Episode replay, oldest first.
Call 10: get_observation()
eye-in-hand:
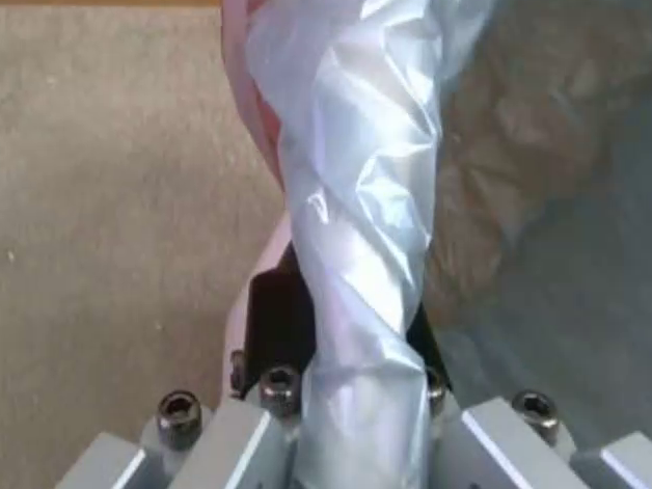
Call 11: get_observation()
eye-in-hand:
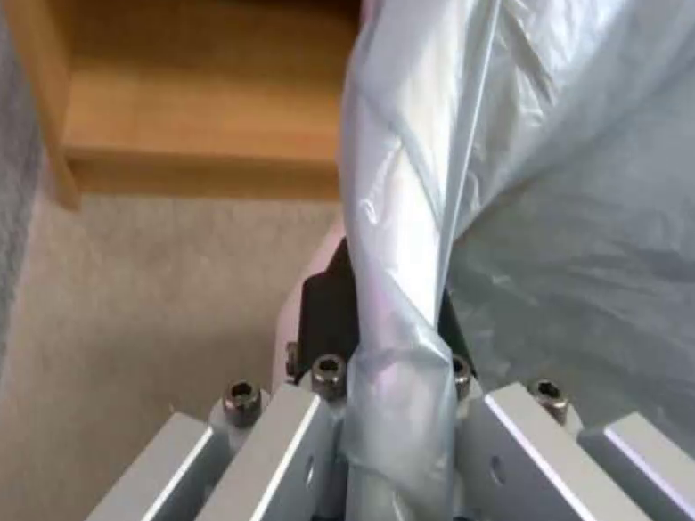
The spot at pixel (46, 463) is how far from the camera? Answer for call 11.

33.2 centimeters

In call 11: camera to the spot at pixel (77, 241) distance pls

40.9 centimeters

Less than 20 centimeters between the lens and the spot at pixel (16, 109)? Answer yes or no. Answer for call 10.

no

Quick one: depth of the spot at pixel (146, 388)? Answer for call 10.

33.3 centimeters

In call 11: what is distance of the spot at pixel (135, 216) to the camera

43.7 centimeters

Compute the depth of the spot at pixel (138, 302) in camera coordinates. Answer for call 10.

35.4 centimeters

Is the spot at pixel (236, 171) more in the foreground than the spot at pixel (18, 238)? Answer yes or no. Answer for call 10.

no

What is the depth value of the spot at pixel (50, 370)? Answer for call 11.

35.8 centimeters

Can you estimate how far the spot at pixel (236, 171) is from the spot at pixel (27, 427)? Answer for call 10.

21.0 centimeters

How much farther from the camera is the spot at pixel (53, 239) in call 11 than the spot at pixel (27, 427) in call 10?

10.1 centimeters

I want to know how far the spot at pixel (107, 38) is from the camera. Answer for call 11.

43.4 centimeters

